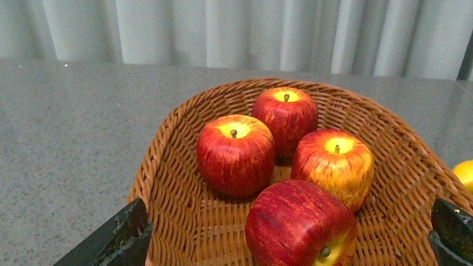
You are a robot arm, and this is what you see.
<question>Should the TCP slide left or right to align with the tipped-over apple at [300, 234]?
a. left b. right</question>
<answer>b. right</answer>
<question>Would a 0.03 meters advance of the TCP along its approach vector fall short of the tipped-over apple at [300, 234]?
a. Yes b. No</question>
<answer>a. Yes</answer>
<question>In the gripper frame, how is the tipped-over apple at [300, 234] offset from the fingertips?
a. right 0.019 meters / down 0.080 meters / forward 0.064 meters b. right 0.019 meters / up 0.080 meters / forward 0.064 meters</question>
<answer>a. right 0.019 meters / down 0.080 meters / forward 0.064 meters</answer>
